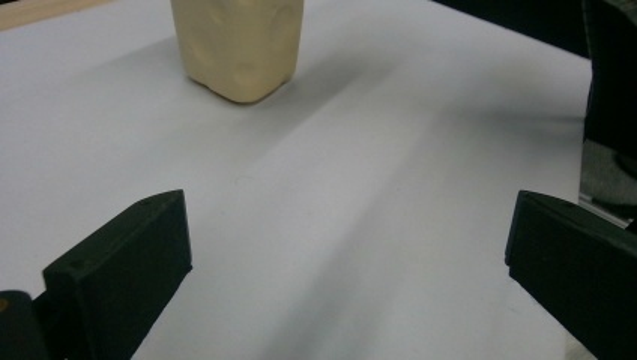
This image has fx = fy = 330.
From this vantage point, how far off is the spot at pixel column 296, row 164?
0.250 m
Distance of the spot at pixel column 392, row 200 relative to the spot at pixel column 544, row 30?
0.465 m
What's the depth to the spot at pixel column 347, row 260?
0.206 m
